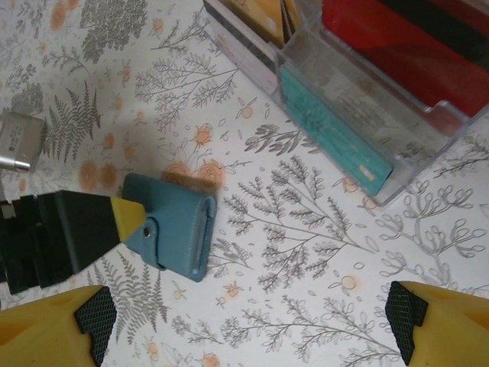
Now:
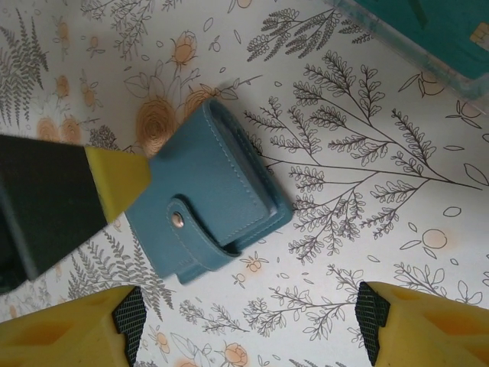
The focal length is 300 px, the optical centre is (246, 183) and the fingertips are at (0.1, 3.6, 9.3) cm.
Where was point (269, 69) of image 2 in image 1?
[257, 158]
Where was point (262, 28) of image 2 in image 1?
[256, 132]
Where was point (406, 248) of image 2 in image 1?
[331, 287]
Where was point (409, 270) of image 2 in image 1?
[333, 302]
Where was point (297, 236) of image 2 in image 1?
[264, 273]
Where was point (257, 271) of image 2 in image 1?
[234, 296]
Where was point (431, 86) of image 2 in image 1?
[350, 186]
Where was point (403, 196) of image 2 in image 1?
[332, 252]
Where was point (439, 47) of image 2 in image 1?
[349, 168]
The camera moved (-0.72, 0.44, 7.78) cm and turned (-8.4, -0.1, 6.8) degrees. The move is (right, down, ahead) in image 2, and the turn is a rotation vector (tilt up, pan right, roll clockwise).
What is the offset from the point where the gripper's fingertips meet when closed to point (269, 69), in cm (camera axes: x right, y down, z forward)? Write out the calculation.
In image 1: (257, 158)
Lens distortion: small
Without the rotation = (257, 158) rotated by (8.4, 0.1, -6.8) degrees = (252, 112)
Parallax in y = 112 - 69 = 43 px
Pixels from centre = 112 - 183 = -71 px
Depth = (focal length · move down - pixels from centre · move ahead) / parallax = (300 · 0.44 - (-71) · 7.78) / 43 = (132 - (-552.38)) / 43 = 684.38 / 43 = 15.9 cm
Right of the camera = (x - centre x) · depth / focal length = (269 - 246) · 15.9 / 300 = 1.2 cm
Down from the camera = (y - centre y) · depth / focal length = (69 - 183) · 15.9 / 300 = -6.0 cm
Offset = (right, down, depth) - fingertips = (1.2, -6.0, 15.9) - (0.1, 3.6, 9.3) = (1.1, -9.6, 6.6) cm
Would closing now pinch that exact spot? no
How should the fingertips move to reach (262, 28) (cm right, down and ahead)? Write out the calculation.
In image 1: (256, 132)
Lens distortion: small
Without the rotation = (256, 132) rotated by (8.4, 0.1, -6.8) degrees = (248, 84)
Parallax in y = 84 - 28 = 56 px
Pixels from centre = 84 - 183 = -99 px
Depth = (focal length · move down - pixels from centre · move ahead) / parallax = (300 · 0.44 - (-99) · 7.78) / 56 = (132 - (-770.22)) / 56 = 902.22 / 56 = 16.1 cm
Right of the camera = (x - centre x) · depth / focal length = (262 - 246) · 16.1 / 300 = 0.9 cm
Down from the camera = (y - centre y) · depth / focal length = (28 - 183) · 16.1 / 300 = -8.3 cm
Offset = (right, down, depth) - fingertips = (0.9, -8.3, 16.1) - (0.1, 3.6, 9.3) = (0.8, -11.9, 6.8) cm
Would closing now pinch that exact spot? no
